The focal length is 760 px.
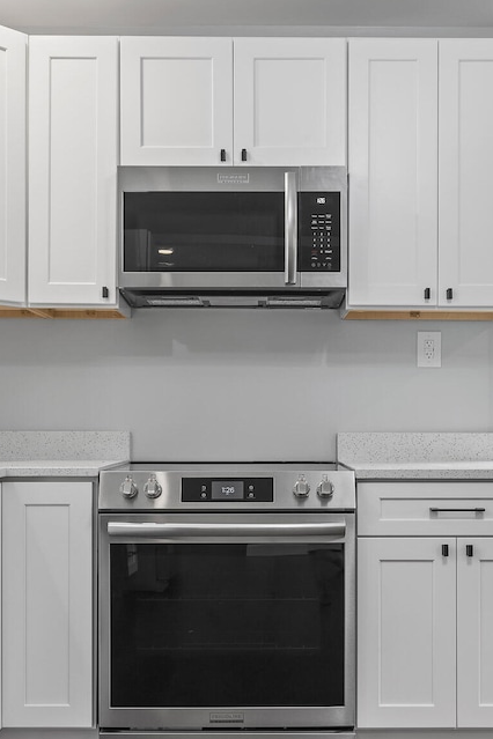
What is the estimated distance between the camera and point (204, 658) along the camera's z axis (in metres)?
2.28

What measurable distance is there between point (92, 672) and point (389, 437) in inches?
52.8

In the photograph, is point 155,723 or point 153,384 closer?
point 155,723

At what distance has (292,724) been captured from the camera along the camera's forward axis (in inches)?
88.6

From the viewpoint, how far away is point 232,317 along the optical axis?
2.92 metres

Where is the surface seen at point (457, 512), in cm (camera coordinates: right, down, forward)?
(66, 45, 233)

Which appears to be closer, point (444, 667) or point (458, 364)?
point (444, 667)

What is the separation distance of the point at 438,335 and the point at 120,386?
1.23m

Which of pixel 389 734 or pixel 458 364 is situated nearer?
pixel 389 734

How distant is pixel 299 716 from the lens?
7.40 ft

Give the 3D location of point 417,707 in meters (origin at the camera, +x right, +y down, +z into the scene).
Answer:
(0.53, 1.05, 2.29)

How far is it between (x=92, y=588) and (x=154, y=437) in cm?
73

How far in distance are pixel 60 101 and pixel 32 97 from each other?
0.09 metres

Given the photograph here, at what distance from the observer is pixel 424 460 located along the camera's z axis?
112 inches

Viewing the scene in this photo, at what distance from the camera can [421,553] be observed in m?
2.32

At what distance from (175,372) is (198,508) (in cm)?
74

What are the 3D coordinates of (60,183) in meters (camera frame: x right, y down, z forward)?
(-0.62, -0.62, 2.63)

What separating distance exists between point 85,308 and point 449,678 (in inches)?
66.7

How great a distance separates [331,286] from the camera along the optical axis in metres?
2.52

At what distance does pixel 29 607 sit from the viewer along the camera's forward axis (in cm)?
232

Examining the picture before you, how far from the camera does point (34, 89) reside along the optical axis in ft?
8.69
